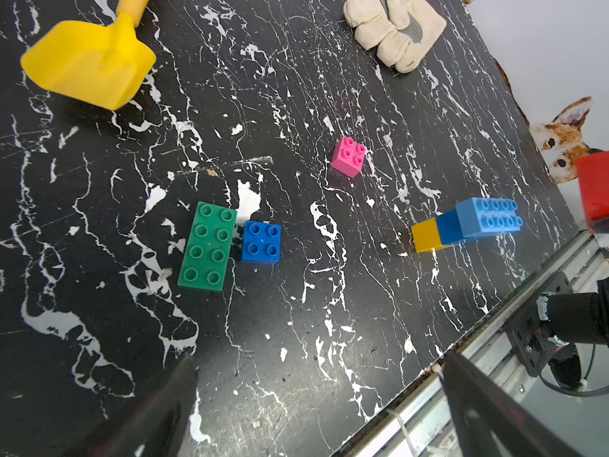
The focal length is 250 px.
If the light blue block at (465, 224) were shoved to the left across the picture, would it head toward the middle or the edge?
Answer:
the middle
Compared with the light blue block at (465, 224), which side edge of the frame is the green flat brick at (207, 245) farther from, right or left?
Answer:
right
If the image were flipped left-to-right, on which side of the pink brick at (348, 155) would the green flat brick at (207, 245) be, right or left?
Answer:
right
